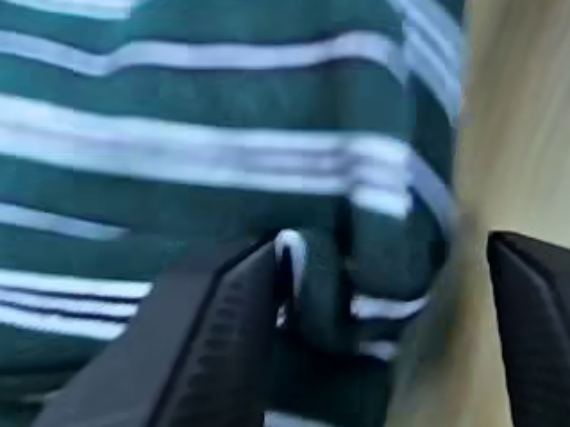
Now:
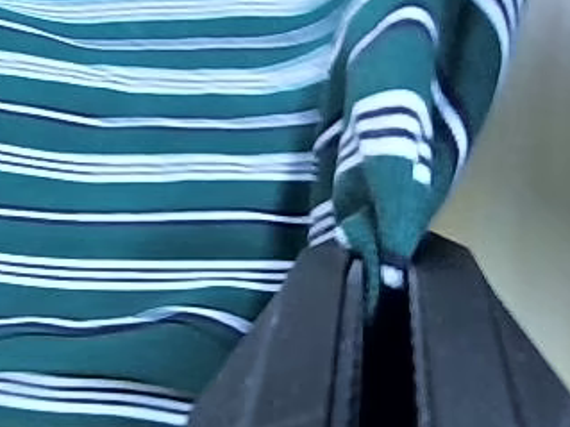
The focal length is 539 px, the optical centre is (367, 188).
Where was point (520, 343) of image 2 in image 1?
on the gripper
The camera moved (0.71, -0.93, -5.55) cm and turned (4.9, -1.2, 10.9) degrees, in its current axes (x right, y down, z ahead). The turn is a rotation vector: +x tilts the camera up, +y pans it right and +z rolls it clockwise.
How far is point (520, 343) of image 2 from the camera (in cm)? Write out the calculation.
In image 1: it moves with the camera, so can't triangulate
Estimated depth ≈ 6.3 cm
